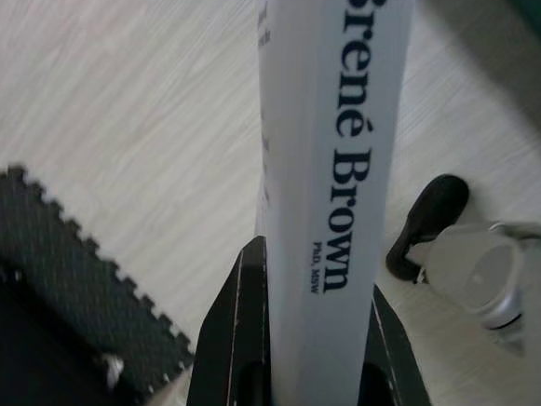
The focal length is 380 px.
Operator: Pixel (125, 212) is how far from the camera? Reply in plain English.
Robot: Pixel (125, 212) sits about 71.2 cm away.
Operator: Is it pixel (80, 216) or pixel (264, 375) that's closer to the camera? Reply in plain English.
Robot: Pretty sure it's pixel (264, 375).
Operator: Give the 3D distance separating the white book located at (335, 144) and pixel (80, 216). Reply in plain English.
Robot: Approximately 78.3 cm.
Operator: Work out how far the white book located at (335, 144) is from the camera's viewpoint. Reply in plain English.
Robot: The depth is 4.8 cm.
